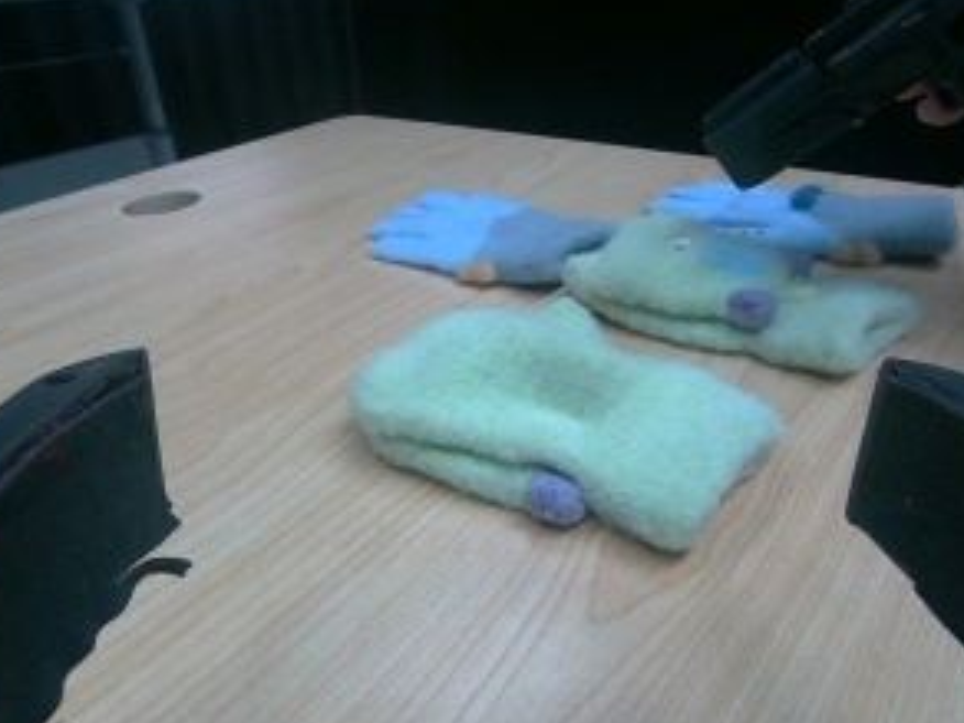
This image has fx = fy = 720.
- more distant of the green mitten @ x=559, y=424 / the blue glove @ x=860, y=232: the blue glove
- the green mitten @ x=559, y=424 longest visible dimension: 104 mm
